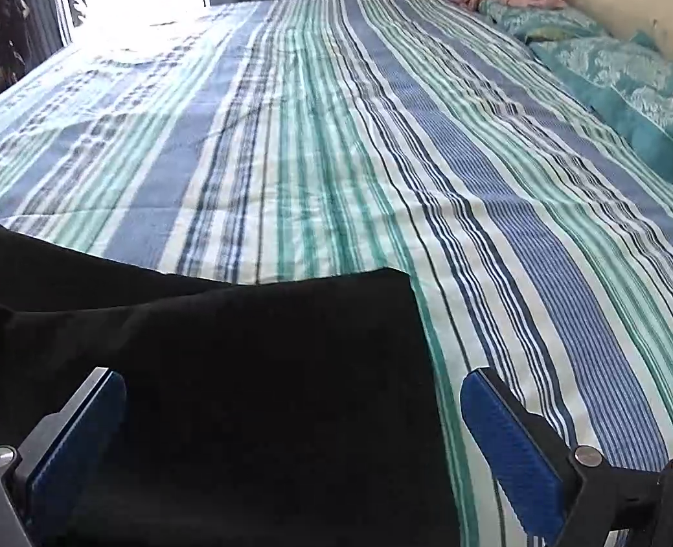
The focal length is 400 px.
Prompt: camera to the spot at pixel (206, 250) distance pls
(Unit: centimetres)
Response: I'd say 28.2 centimetres.

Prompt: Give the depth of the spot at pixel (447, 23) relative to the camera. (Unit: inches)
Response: I'd estimate 38.8 inches.

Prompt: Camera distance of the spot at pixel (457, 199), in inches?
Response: 13.6 inches or so.

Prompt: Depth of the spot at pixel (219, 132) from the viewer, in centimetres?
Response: It's 44.4 centimetres away.

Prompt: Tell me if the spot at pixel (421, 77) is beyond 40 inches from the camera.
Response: No.

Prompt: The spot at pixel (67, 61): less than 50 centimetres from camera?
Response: No.

